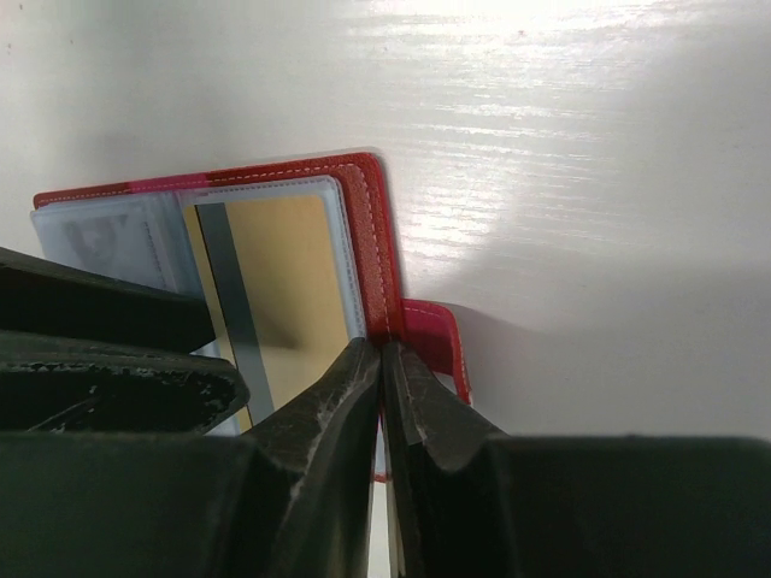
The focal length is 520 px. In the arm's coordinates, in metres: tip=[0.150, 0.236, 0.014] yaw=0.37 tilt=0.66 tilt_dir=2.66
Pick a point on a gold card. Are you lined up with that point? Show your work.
Gold card: pixel (287, 265)
Spot straight below the gripper: (385, 346)
Offset right in the image: about -0.035 m
Offset up in the image: about 0.019 m
Image right, in the arm's axes = (cos(yaw), sin(yaw)) = (cos(0.37), sin(0.37)) = (0.932, 0.362)
Image up, in the arm's axes = (-sin(yaw), cos(yaw)) = (-0.362, 0.932)
Move = offset right * image right + offset up * image up = -0.035 * (0.932, 0.362) + 0.019 * (-0.362, 0.932) = (-0.039, 0.005) m
New position = tip + move = (0.150, 0.236) + (-0.039, 0.005) = (0.111, 0.241) m
Distance to move = sqrt((-0.039)^2 + 0.005^2) = 0.039 m
Lined up (within 0.02 m)? 0.039 >= 0.02, so no
